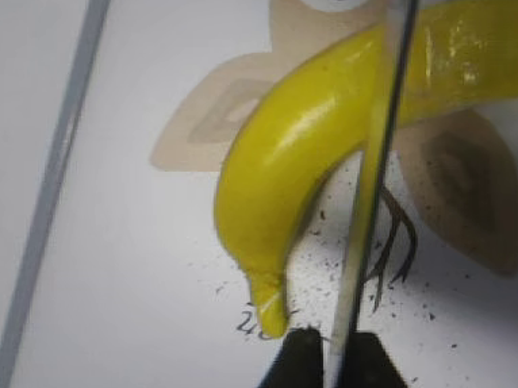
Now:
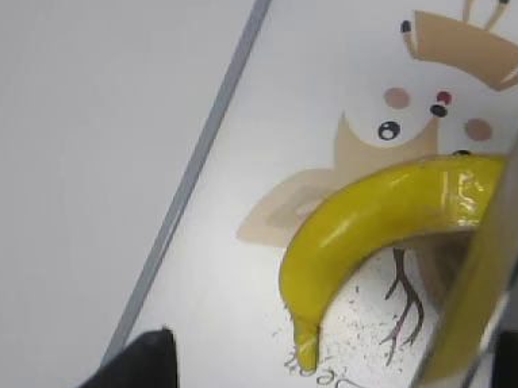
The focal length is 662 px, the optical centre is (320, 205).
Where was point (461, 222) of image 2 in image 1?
[458, 99]
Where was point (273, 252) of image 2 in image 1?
[203, 179]
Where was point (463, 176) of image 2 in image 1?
[453, 30]
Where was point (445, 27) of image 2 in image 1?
out of view
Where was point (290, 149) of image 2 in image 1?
[206, 31]
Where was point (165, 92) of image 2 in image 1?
out of view
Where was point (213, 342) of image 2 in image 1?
[139, 310]
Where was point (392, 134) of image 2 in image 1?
out of view
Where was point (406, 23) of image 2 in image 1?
out of view
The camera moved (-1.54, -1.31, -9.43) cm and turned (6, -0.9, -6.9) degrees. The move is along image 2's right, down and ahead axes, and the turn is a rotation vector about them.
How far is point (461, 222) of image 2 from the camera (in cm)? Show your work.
Same point in image 1: (458, 99)
Lens distortion: small
With the camera's turn undone = (458, 99) rotated by (-6, 0.9, 6.9) degrees = (475, 187)
Disparity in y = 187 − 222 = -35 px
Pixels from centre = 187 − 205 = -18 px
Depth = (focal length × move down − pixels from centre × move ahead) ÷ disparity = (662 × (-1.31) − (-18) × (-9.43)) ÷ (-35) = (-867.22 − 169.74) ÷ (-35) = -1036.96 ÷ (-35) = 29.6 cm
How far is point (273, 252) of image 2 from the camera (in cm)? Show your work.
Same point in image 1: (203, 179)
Lens distortion: small
With the camera's turn undone = (203, 179) rotated by (-6, 0.9, 6.9) degrees = (213, 235)
Disparity in x = 213 − 273 = -60 px
Pixels from centre = 213 − 320 = -107 px
Depth = (focal length × move right − pixels from centre × move ahead) ÷ disparity = (662 × (-1.54) − (-107) × (-9.43)) ÷ (-60) = (-1019.48 − 1009.01) ÷ (-60) = -2028.49 ÷ (-60) = 33.8 cm
